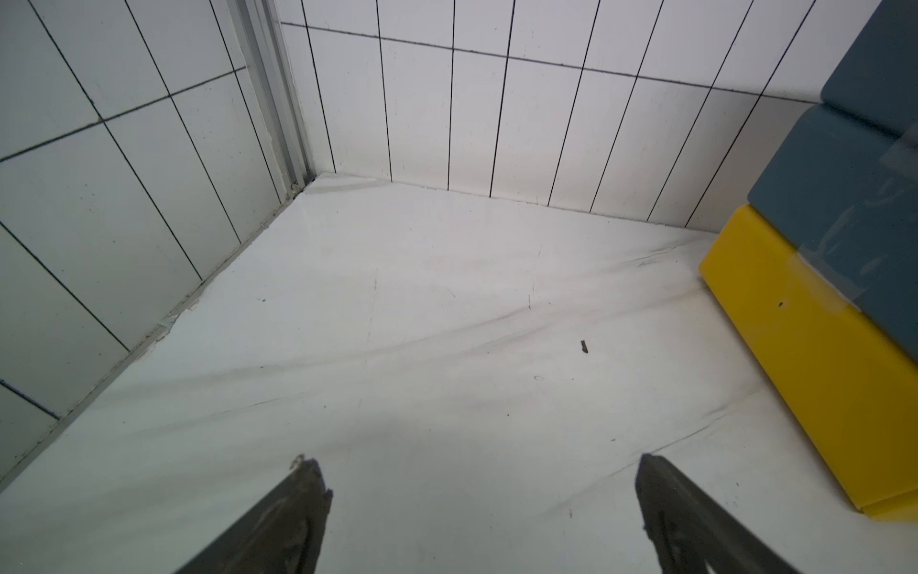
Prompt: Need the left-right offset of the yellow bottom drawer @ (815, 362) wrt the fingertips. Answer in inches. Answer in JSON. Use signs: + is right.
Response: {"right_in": 8.8}

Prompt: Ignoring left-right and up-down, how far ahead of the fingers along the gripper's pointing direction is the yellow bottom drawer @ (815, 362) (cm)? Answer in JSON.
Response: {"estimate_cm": 10.4}

